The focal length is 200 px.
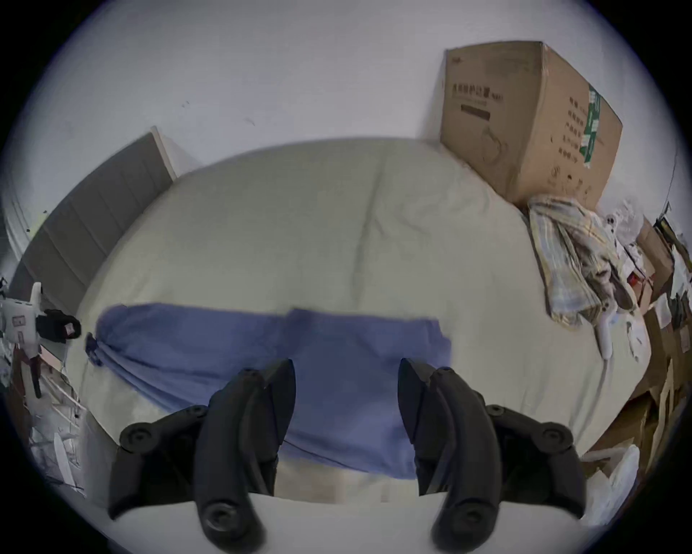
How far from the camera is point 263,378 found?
8.3 cm

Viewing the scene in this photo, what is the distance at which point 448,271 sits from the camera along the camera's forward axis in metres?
0.286

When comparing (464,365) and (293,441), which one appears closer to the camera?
(293,441)

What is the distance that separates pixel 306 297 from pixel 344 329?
7.1 centimetres

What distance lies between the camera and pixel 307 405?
0.181m

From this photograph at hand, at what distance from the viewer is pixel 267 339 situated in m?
0.232

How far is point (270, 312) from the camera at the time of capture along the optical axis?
0.846 feet

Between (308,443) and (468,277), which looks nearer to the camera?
(308,443)

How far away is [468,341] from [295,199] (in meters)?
0.432

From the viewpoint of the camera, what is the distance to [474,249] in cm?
31.4

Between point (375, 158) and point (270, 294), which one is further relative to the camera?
point (375, 158)

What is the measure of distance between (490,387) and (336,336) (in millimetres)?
195

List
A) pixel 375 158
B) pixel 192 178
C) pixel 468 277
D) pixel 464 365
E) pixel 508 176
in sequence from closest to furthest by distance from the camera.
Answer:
pixel 464 365 → pixel 468 277 → pixel 508 176 → pixel 375 158 → pixel 192 178

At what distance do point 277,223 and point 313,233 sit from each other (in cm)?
9.3

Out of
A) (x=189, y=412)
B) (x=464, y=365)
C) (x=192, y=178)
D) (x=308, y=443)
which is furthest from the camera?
(x=192, y=178)

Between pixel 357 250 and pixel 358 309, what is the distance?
0.347 ft

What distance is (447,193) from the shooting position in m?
0.437

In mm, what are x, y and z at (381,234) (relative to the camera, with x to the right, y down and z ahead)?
(62, -73, 343)

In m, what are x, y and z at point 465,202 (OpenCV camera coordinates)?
(0.284, -0.179, 0.413)

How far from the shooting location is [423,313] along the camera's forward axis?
0.244m

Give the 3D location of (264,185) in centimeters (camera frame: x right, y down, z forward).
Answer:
(-23.1, -26.0, 51.7)

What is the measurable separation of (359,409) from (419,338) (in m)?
0.104

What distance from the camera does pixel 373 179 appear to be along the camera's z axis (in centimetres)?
48.5
